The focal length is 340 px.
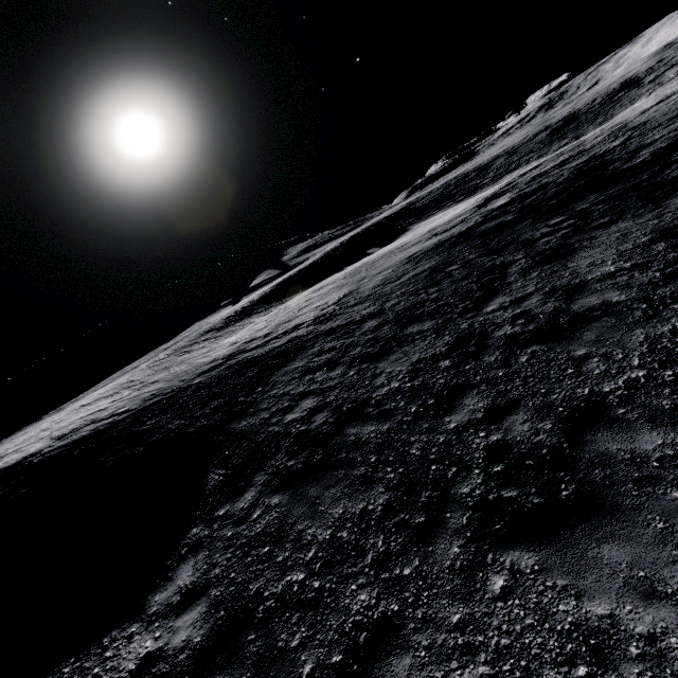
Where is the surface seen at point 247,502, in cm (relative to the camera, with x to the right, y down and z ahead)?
(-180, 321, 665)

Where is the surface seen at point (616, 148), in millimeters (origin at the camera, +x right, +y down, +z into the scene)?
(13650, -9369, 16703)

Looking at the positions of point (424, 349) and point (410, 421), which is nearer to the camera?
point (410, 421)

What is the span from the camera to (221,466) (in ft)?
26.7

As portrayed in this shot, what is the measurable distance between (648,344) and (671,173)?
388 inches

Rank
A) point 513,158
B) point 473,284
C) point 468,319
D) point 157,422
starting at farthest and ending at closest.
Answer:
point 513,158 → point 157,422 → point 473,284 → point 468,319

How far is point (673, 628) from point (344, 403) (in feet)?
19.2

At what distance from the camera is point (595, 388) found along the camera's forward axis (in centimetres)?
525

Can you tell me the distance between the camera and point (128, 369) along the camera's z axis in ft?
106

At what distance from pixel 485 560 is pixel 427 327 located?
635 cm

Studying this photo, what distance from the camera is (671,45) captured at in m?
43.4

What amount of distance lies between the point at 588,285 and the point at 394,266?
10.2 metres

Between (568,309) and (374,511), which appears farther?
(568,309)

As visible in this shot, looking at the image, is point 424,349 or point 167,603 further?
point 424,349

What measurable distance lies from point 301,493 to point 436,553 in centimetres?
269

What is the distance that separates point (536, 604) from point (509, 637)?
1.38 feet

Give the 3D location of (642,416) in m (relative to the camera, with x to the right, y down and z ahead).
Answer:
(4.05, 1.04, 4.52)

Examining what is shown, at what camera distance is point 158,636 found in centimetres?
509

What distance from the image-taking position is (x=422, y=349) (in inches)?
339

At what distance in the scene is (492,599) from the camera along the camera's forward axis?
359cm

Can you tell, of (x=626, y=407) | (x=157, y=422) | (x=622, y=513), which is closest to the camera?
(x=622, y=513)

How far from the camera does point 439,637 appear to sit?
11.6 ft

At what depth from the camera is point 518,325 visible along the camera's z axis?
762cm
